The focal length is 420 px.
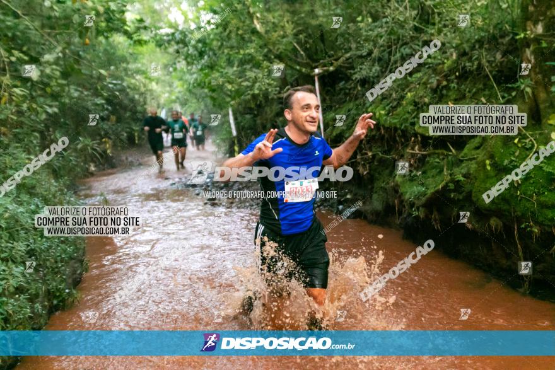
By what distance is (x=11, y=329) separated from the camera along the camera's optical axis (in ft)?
11.5

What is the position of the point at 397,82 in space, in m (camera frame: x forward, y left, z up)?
(7.57, -2.17, 1.85)

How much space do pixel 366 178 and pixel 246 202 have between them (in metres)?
3.26

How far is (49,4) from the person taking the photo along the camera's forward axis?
17.3 feet

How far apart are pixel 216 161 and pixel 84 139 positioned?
957cm

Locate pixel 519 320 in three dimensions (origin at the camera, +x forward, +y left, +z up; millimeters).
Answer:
(4117, -2388, -1335)

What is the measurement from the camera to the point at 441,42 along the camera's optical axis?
6953 millimetres

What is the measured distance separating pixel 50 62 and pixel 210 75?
4.92m

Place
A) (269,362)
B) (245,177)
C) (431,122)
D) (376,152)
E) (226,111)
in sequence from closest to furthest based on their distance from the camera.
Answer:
1. (269,362)
2. (431,122)
3. (376,152)
4. (245,177)
5. (226,111)

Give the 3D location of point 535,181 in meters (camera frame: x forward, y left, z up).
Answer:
(4.54, -2.80, 0.04)

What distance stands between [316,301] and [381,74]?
5.78 m

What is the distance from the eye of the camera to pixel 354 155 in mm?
8227

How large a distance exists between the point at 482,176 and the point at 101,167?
51.3 ft

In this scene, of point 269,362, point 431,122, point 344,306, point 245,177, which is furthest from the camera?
point 245,177

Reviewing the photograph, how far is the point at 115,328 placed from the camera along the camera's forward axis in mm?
4320

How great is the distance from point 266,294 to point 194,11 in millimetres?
10578

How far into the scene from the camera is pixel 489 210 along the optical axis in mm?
4895

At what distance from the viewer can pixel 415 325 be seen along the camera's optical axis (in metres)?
4.19

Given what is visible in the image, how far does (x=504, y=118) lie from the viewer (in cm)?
517

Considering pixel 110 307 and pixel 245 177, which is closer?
pixel 110 307

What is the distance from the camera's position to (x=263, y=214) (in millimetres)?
4000

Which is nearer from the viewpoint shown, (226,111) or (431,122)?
(431,122)
